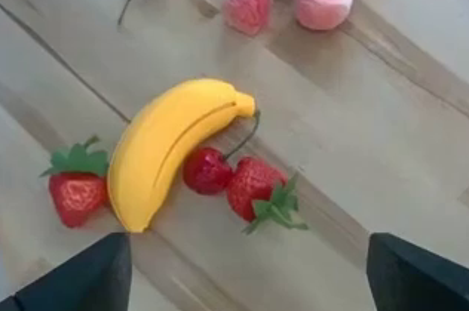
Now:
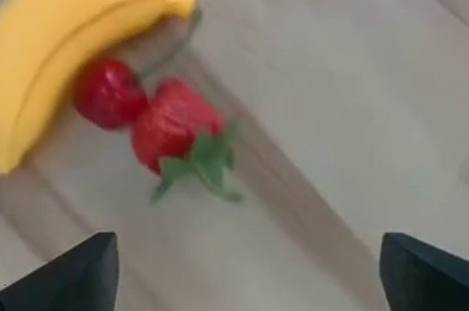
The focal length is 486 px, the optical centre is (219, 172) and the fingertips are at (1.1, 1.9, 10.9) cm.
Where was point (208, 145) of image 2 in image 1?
[280, 194]
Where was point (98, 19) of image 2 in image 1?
[199, 122]
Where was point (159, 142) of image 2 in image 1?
[249, 193]
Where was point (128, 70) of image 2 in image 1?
[219, 153]
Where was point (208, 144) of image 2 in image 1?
[280, 192]
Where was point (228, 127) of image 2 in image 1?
[290, 182]
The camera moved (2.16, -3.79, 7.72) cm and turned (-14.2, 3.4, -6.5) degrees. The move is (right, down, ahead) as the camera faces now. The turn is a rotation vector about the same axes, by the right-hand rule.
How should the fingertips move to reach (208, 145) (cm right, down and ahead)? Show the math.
Same point in image 1: (280, 194)
Lens distortion: small
With the camera's turn undone = (280, 194) rotated by (14.2, -3.4, 6.5) degrees = (256, 78)
Parallax in y = 78 - 145 = -67 px
Pixels from centre = 78 - 172 = -94 px
Depth = (focal length * move down - pixels from centre * move ahead) / parallax = (486 * (-3.79) - (-94) * 7.72) / (-67) = (-1841.94 - (-725.68)) / (-67) = -1116.26 / (-67) = 16.7 cm
Right of the camera = (x - centre x) * depth / focal length = (208 - 219) * 16.7 / 486 = -0.4 cm
Down from the camera = (y - centre y) * depth / focal length = (145 - 172) * 16.7 / 486 = -0.9 cm
Offset = (right, down, depth) - fingertips = (-0.4, -0.9, 16.7) - (1.1, 1.9, 10.9) = (-1.5, -2.8, 5.8) cm
Between the fingers? no
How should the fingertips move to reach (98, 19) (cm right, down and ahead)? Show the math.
Same point in image 1: (199, 122)
Lens distortion: small
With the camera's turn undone = (199, 122) rotated by (14.2, -3.4, 6.5) degrees = (181, -10)
Parallax in x = 181 - 98 = 83 px
Pixels from centre = 181 - 219 = -38 px
Depth = (focal length * move right - pixels from centre * move ahead) / parallax = (486 * 2.16 - (-38) * 7.72) / 83 = (1049.76 - (-293.36)) / 83 = 1343.12 / 83 = 16.2 cm
Right of the camera = (x - centre x) * depth / focal length = (98 - 219) * 16.2 / 486 = -4.0 cm
Down from the camera = (y - centre y) * depth / focal length = (19 - 172) * 16.2 / 486 = -5.1 cm
Offset = (right, down, depth) - fingertips = (-4.0, -5.1, 16.2) - (1.1, 1.9, 10.9) = (-5.1, -7.0, 5.3) cm
Between the fingers? no
